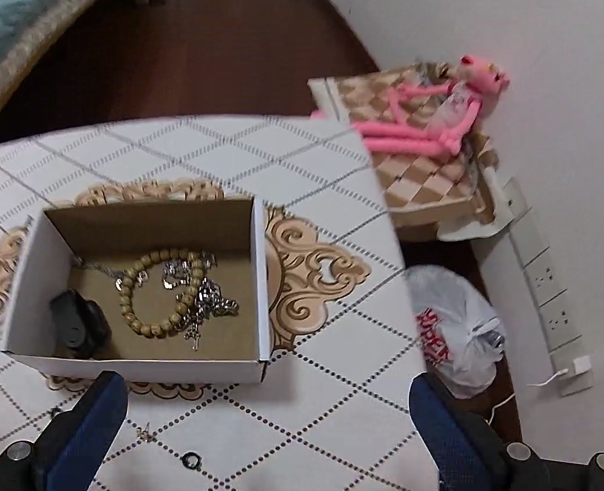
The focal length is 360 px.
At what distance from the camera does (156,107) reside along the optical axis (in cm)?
110.7

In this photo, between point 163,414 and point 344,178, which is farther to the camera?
point 344,178

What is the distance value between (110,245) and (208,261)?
3.53 inches

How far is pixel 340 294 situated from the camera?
0.30 metres

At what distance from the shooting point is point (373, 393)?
0.26 metres

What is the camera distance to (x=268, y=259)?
314mm

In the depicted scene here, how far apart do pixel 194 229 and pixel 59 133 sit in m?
0.29

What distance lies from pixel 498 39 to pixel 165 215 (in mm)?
793

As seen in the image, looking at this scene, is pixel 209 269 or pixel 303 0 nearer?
pixel 209 269

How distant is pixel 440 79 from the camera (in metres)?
0.80

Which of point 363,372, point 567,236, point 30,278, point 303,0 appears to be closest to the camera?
point 30,278

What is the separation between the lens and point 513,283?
674 mm

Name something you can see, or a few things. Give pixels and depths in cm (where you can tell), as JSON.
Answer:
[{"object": "small black ring", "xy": [190, 459]}, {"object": "patterned table", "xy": [299, 461], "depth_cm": 22.6}, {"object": "wooden bead bracelet", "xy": [154, 330]}, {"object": "white cardboard box", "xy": [149, 368], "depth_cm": 19.5}, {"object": "pink plush toy", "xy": [432, 119], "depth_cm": 75.4}, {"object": "power strip", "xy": [554, 299], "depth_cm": 55.1}]

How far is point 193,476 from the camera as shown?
20.8 centimetres

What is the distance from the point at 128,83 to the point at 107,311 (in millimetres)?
1265

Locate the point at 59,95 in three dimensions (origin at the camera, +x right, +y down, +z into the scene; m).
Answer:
(-0.961, -0.644, 1.116)

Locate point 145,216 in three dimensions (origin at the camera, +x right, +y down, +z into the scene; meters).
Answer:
(-0.120, -0.024, 0.257)

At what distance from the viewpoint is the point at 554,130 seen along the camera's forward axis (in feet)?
1.72
